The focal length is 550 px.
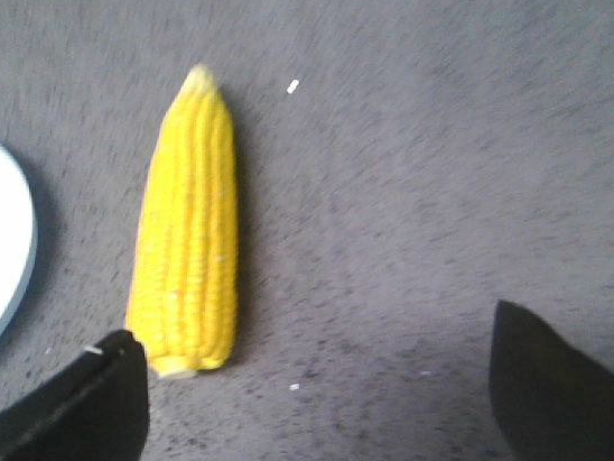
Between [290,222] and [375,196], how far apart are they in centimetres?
5.1

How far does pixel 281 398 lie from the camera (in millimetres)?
272

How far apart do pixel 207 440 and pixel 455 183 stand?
189 millimetres

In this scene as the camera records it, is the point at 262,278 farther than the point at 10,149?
No

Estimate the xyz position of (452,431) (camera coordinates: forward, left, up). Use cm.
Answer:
(25.7, -6.7, -9.2)

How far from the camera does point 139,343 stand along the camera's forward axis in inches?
4.49

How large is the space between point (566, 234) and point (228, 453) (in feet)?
0.67

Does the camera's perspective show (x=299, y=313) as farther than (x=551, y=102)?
No

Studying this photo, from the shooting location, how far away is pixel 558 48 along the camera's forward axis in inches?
13.78

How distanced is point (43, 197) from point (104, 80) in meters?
0.10

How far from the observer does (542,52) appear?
350 mm

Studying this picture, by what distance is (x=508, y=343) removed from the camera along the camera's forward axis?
0.11 meters

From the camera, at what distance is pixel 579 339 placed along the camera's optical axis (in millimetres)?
268

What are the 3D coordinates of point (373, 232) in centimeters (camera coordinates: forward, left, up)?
(30.6, -3.7, -0.1)

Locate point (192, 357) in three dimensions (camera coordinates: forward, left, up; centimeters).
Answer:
(24.8, 5.1, -5.6)

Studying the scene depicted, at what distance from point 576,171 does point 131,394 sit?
281mm

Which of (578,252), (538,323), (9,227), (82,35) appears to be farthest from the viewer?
(82,35)

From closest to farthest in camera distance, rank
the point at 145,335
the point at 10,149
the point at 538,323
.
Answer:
the point at 538,323 < the point at 145,335 < the point at 10,149

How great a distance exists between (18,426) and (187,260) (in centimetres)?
18.3

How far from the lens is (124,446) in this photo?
0.10m

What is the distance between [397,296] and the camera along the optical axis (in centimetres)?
28.8

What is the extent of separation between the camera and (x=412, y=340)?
0.28 metres
